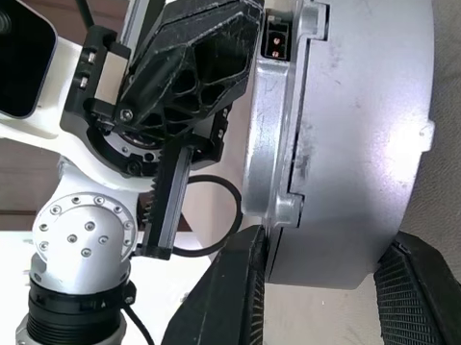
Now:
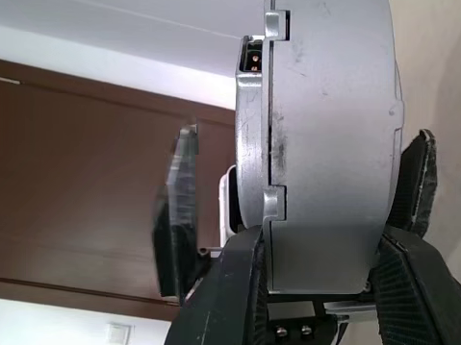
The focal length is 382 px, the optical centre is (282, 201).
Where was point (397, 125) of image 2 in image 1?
moved
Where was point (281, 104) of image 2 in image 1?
moved
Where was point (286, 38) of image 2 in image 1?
moved
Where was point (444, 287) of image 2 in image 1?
on the gripper
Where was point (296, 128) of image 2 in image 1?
moved
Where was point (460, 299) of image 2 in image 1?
on the gripper
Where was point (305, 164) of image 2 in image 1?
moved
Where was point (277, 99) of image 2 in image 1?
moved
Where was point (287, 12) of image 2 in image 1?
moved
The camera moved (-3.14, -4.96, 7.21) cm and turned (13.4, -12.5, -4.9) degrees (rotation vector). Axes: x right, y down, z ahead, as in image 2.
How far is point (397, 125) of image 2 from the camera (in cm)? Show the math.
Match in image 1: it moved, so can't triangulate
Estimated depth ≈ 8.1 cm
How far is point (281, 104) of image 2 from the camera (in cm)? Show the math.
Match in image 1: it moved, so can't triangulate
Estimated depth ≈ 8.0 cm
